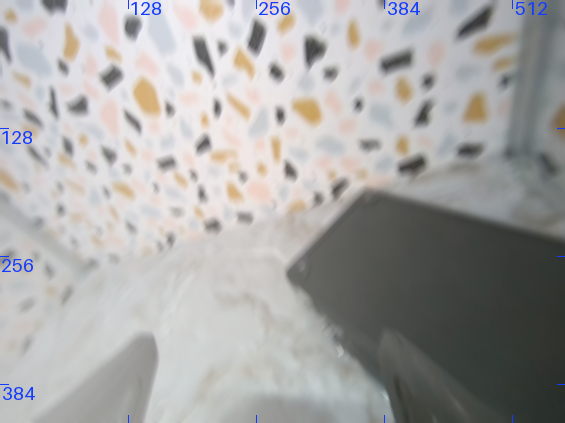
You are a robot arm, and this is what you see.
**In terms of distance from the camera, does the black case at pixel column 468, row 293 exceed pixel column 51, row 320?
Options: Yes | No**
No

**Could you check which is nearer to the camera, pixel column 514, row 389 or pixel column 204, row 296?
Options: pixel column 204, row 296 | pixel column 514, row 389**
pixel column 514, row 389

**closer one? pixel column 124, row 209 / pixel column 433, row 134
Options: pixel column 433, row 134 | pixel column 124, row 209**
pixel column 433, row 134

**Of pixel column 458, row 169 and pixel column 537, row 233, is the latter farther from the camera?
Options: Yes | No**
No

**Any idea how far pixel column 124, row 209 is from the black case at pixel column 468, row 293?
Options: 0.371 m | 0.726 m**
0.726 m

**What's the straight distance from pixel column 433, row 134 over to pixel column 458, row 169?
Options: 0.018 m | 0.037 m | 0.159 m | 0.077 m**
0.077 m

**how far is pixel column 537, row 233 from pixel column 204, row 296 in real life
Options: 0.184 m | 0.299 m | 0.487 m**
0.487 m

